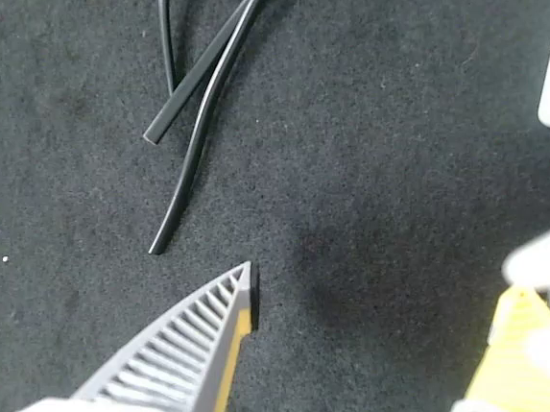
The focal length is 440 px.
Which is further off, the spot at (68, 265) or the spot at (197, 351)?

The spot at (68, 265).

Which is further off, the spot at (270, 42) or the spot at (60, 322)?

The spot at (60, 322).

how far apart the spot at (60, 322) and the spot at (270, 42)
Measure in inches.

~5.1 inches.

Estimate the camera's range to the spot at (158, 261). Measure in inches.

~6.2 inches.

